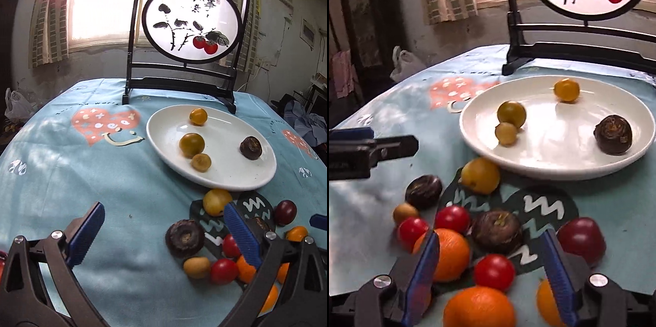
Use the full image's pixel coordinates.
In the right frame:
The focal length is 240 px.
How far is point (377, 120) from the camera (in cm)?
42.0
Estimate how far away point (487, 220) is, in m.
0.193
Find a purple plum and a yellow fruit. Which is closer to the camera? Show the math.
Purple plum: at (581, 239), depth ≈ 15.4 cm
Yellow fruit: at (481, 176), depth ≈ 23.2 cm
Depths: 15.4 < 23.2
Closer to the camera: purple plum
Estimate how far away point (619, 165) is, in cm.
19.4
